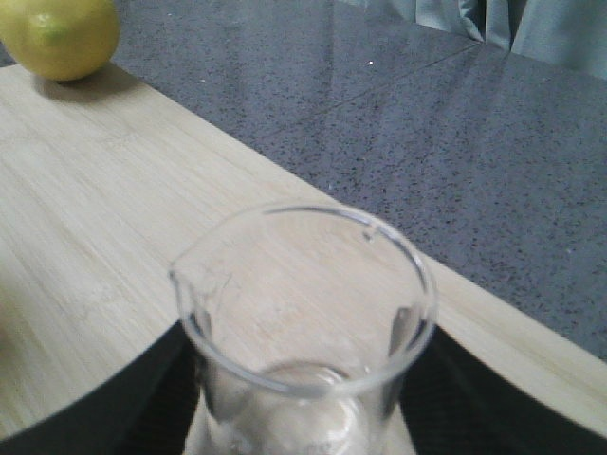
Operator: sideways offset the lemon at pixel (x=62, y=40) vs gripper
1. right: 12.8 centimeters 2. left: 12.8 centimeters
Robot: 2
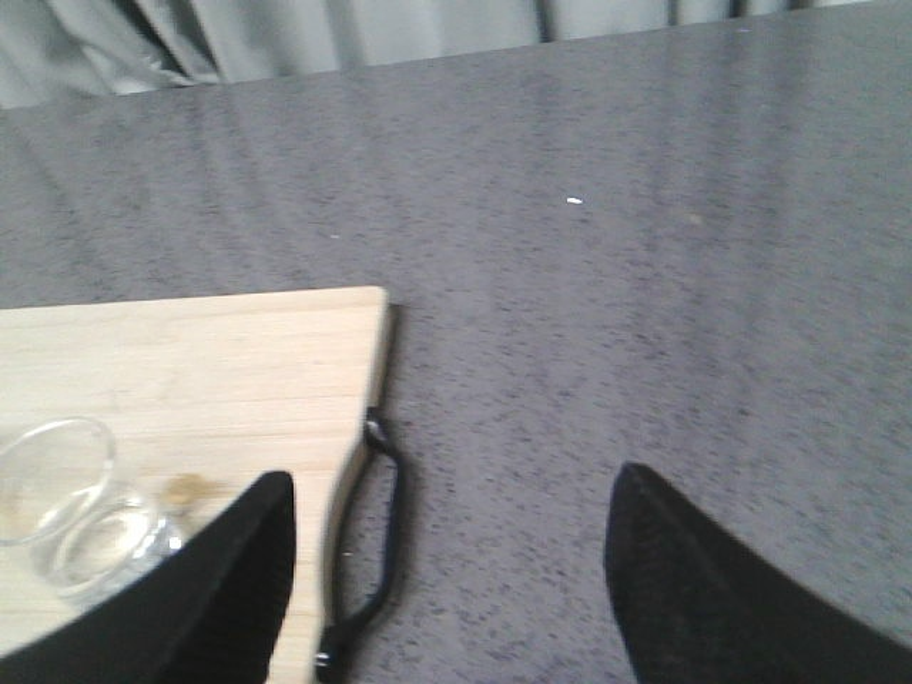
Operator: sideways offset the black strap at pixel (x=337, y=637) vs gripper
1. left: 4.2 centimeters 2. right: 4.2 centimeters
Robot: 1
